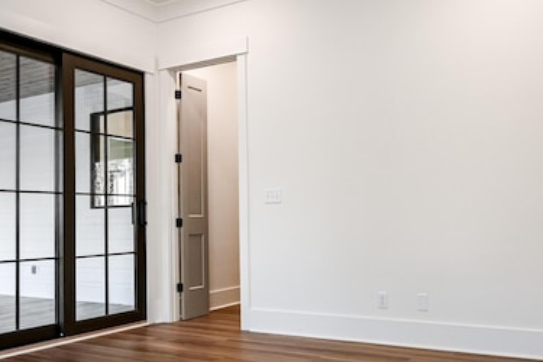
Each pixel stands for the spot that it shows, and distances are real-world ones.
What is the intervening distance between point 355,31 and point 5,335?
11.0 ft

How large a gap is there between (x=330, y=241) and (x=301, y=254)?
28 centimetres

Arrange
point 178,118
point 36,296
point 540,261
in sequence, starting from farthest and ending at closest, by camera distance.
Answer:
point 178,118, point 36,296, point 540,261

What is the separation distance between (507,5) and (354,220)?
5.91ft

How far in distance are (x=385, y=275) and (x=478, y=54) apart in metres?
1.66

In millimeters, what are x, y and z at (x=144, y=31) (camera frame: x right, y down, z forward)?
(-1155, -1358, 5303)

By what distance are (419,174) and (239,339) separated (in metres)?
1.83

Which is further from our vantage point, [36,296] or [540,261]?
[36,296]

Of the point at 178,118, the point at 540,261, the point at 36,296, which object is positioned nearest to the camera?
the point at 540,261

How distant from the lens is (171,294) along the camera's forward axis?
525cm

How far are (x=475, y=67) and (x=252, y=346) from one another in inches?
97.8

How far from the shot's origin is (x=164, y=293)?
17.2 ft

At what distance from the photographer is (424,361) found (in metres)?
3.61

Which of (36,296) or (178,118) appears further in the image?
(178,118)

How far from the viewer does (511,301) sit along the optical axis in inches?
146

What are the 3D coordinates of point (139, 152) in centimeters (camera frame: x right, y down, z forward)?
(-117, -25, 517)

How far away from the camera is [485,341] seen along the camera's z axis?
3.77 metres

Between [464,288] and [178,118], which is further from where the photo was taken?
[178,118]

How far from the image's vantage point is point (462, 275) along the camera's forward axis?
387 cm

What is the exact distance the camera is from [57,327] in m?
4.43

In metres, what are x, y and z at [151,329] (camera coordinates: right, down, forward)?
(-1.02, 1.26, 4.90)

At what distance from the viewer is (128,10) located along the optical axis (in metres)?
5.15

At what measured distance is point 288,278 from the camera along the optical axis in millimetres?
4600
